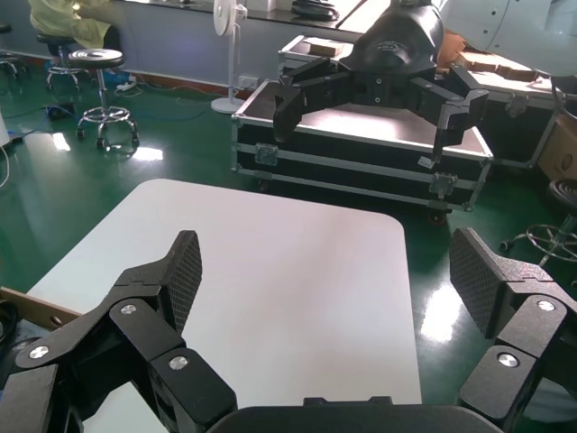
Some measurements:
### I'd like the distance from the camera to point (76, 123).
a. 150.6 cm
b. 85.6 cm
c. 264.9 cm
c

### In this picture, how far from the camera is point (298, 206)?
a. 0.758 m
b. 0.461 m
a

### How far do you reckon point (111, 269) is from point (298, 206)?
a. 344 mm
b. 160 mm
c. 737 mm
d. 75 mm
a

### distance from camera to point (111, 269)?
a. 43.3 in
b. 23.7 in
b

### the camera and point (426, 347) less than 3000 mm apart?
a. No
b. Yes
b

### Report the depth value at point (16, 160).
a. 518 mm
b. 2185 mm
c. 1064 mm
b

